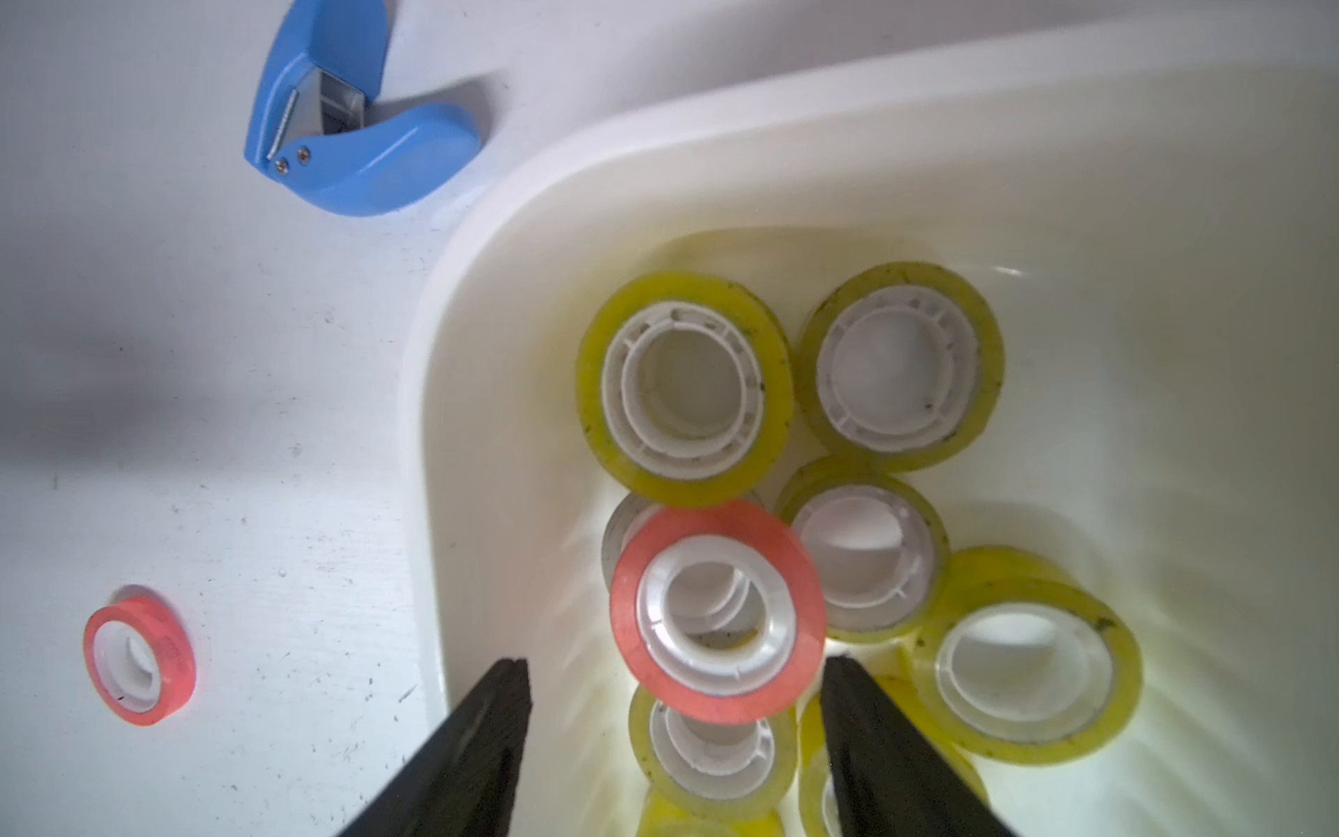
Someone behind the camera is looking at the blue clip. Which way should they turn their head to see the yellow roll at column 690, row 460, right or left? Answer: Right
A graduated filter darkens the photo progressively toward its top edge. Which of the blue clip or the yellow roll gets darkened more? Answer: The blue clip
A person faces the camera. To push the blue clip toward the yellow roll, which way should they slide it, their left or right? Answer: Left
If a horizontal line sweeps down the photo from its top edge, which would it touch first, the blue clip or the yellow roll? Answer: The blue clip
